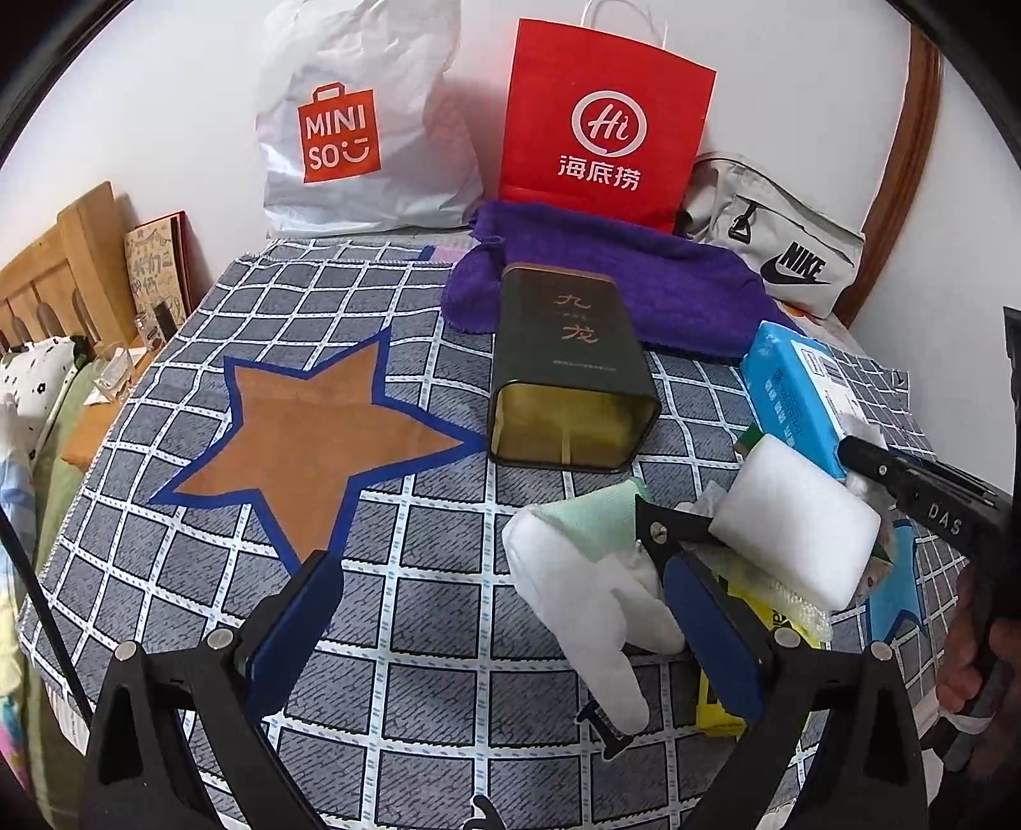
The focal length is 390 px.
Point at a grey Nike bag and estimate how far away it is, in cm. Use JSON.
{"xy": [779, 243], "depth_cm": 38.2}
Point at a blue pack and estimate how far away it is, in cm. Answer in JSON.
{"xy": [792, 396], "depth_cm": 22.4}
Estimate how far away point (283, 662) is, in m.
0.07
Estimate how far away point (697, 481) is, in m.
0.22
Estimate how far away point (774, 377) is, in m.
0.25
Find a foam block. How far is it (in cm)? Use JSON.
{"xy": [798, 518], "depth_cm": 13.2}
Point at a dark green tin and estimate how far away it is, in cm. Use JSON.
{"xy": [568, 358], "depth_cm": 17.9}
